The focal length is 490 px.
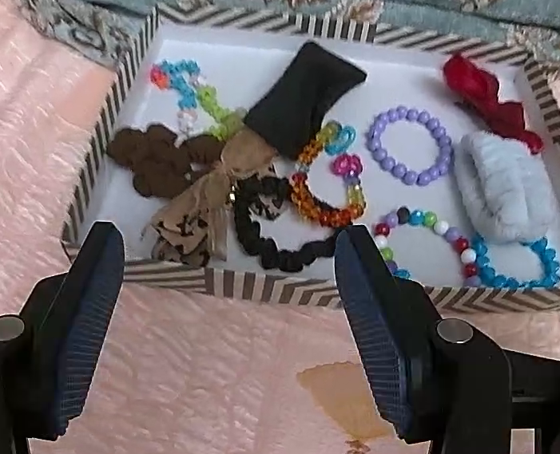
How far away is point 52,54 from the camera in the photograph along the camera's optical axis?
364 mm

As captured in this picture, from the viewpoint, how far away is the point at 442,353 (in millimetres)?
81

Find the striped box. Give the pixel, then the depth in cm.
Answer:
(318, 290), 25.2 cm

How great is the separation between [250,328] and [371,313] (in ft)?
0.577

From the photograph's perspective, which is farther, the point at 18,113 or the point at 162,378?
the point at 18,113

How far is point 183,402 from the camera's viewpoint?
0.236 meters

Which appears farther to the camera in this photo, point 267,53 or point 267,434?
point 267,53

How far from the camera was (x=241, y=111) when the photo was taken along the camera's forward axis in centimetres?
33.4

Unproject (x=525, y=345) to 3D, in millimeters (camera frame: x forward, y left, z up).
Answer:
(267, -147, -78)

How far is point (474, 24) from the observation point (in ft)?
1.374

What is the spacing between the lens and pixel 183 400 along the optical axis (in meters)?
0.237

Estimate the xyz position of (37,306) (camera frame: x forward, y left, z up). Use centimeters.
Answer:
(8.5, 4.5, -1.7)

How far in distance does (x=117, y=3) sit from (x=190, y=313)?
29.0 cm

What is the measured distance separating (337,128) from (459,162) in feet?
0.292

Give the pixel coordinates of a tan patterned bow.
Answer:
(194, 209)

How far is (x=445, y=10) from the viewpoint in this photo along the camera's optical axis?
41.5 cm

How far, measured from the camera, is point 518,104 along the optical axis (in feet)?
1.053

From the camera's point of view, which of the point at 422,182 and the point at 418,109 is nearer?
the point at 422,182

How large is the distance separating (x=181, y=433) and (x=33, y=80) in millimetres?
279
